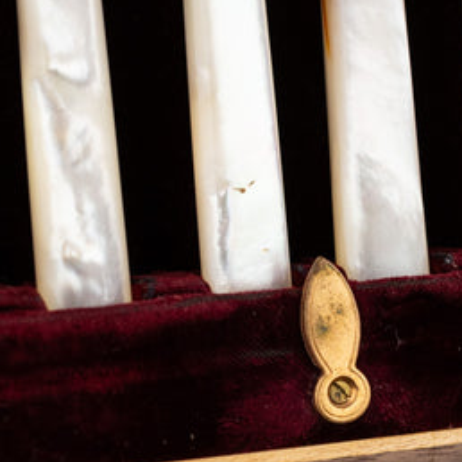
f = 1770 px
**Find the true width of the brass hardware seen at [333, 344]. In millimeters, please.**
9 mm.

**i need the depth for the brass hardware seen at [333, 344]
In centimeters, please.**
30.0 cm.

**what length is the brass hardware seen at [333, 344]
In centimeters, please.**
2.8 cm.

